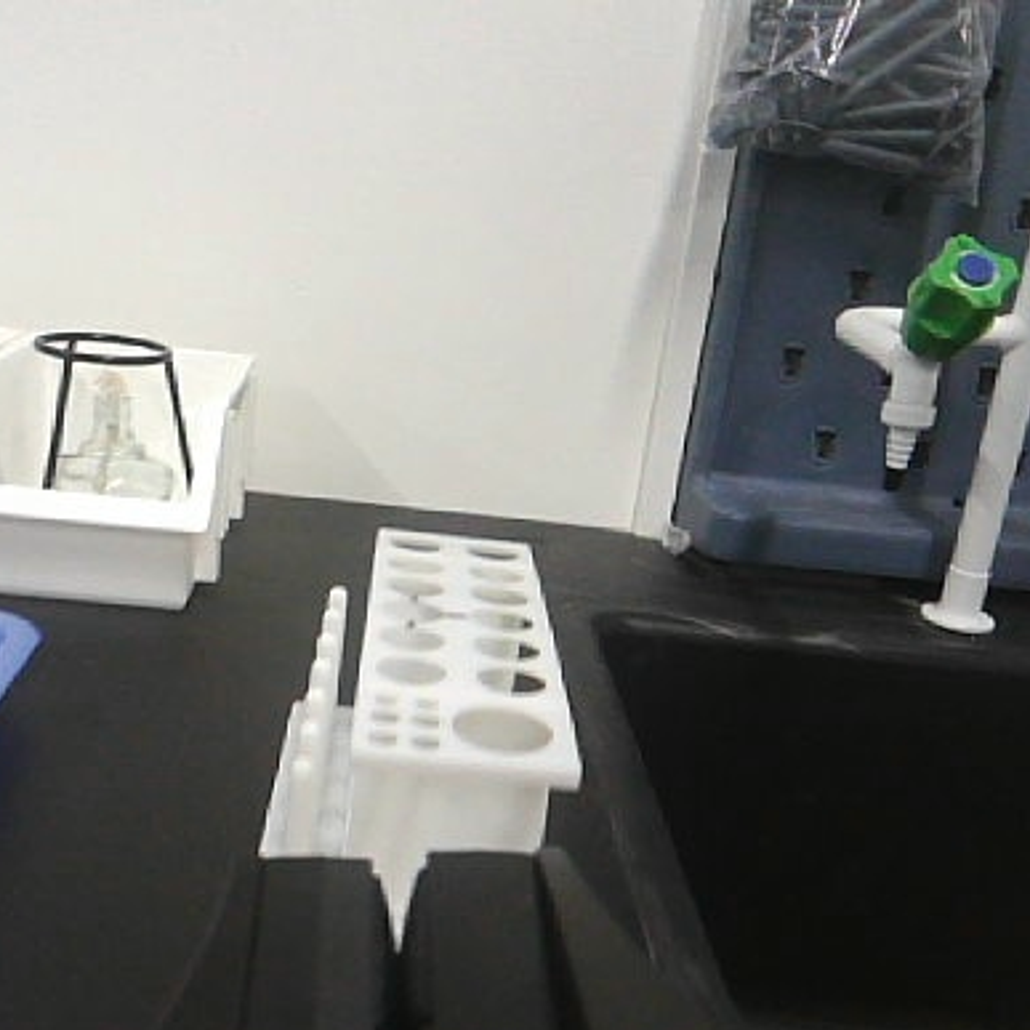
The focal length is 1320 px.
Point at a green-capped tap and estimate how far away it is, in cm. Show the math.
Position in the image: (962, 291)
Edge pixels: (921, 274), (989, 325)
Apparent span = √((989 - 921)² + (325 - 274)²) = 85 px
Physical span ≈ 3.9 cm
Depth = focal length · physical span / apparent span = 1320 · 3.9 / 85 = 60.6 cm
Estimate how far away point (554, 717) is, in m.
0.420
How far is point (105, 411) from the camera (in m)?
0.789
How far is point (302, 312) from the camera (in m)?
0.950
